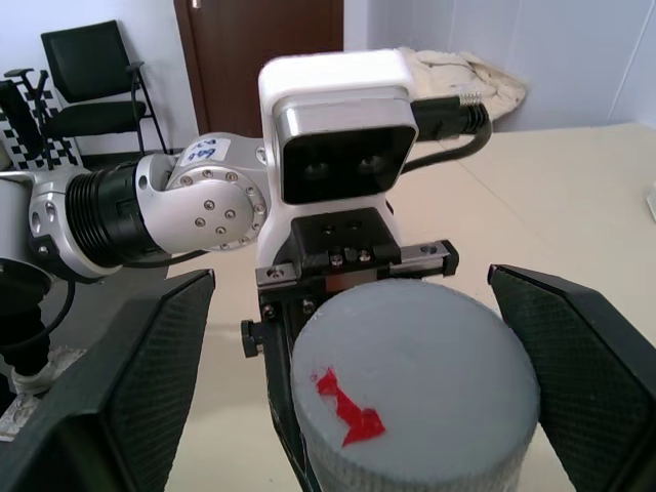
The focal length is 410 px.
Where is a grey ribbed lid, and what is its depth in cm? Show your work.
Location: (415, 379)
Endpoints: (291, 385), (537, 385)
Size in pixels = 537 - 291 = 246 px
Actual size: about 4.6 cm
Distance = focal length * actual size / size in pixels = 410 * 4.6 / 246 = 7.7 cm
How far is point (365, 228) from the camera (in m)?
0.146
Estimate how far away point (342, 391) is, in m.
0.073
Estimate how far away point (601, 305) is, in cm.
7.0
